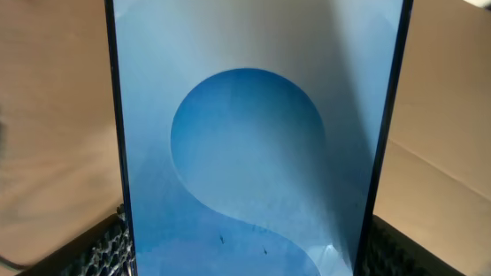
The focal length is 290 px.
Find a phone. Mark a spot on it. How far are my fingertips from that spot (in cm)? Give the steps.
Where the fingertips would meet: pixel (243, 230), depth: about 9.5 cm
Phone: pixel (257, 51), depth: about 7.4 cm
Forward = object depth - fingertip depth = 7.4 - 9.5 = -2.1 cm
Right of the fingertips: about 0.4 cm
Down from the fingertips: about -5.4 cm
Distance = sqrt(forward^2 + right^2 + down^2) = sqrt((-2.1)^2 + 0.4^2 + (-5.4)^2) = 5.8 cm
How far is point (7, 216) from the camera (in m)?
0.25
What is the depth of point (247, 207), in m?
0.09
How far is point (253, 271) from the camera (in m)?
0.09
